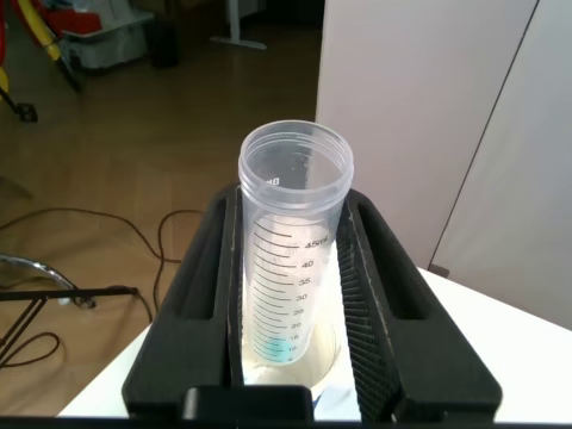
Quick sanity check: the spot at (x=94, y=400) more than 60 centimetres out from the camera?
No.
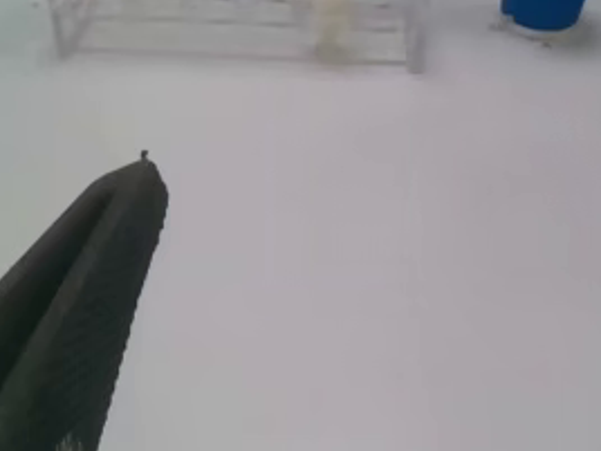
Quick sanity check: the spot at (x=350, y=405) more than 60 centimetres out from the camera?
No.
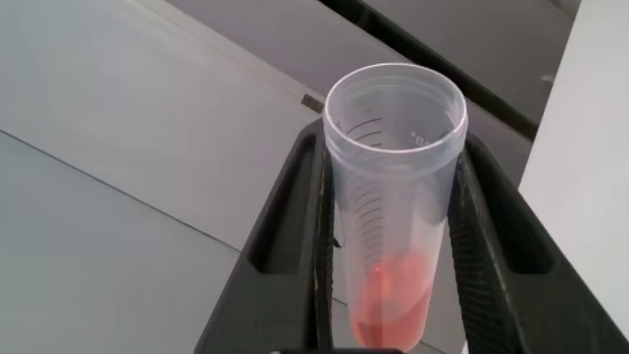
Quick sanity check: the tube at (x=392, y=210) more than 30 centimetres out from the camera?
No.
